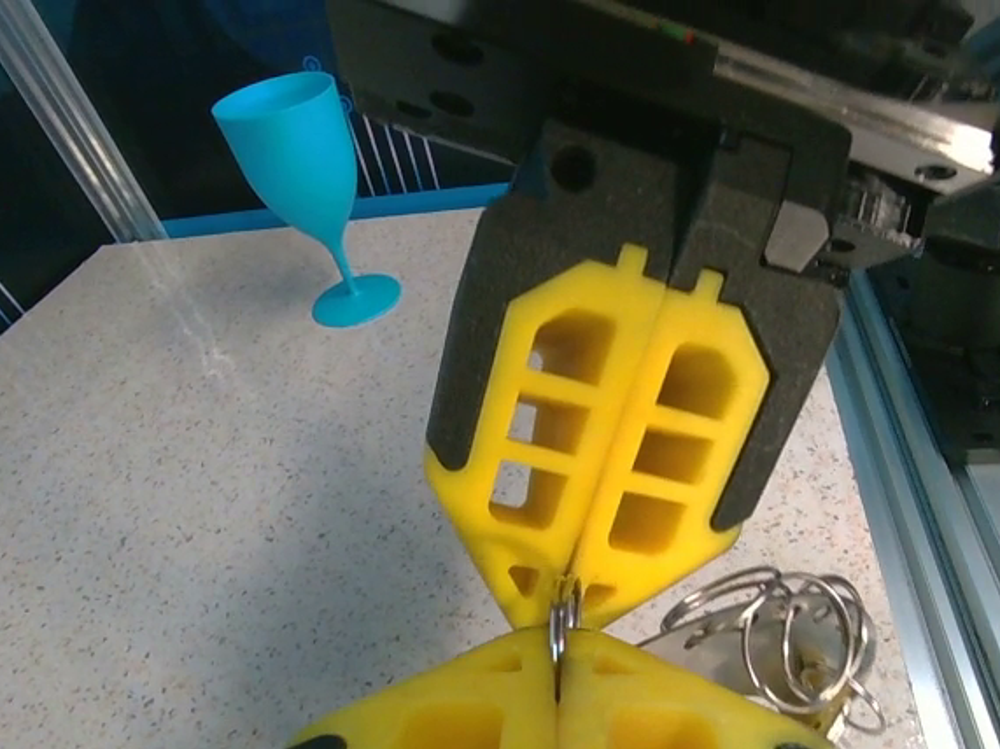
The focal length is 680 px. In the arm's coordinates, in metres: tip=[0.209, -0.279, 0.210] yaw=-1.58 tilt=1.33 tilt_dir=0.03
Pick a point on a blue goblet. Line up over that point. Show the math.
Blue goblet: pixel (282, 123)
Spot straight below the gripper: below the image
Offset right in the image ≈ -0.181 m
Offset up in the image ≈ 0.389 m
Image right, in the arm's axes = (cos(yaw), sin(yaw)) = (cos(-1.58), sin(-1.58)) = (-0.009, -1.000)
Image up, in the arm's axes = (-sin(yaw), cos(yaw)) = (1.000, -0.009)
Move = offset right × image right + offset up × image up = -0.181 × (-0.009, -1.000) + 0.389 × (1.000, -0.009) = (0.391, 0.177) m
New position = tip + move = (0.209, -0.279) + (0.391, 0.177) = (0.600, -0.102) m
Distance to move = √(0.391² + 0.177²) = 0.429 m
Lined up before moving (within 0.02 m)? 0.429 ≥ 0.02, so no
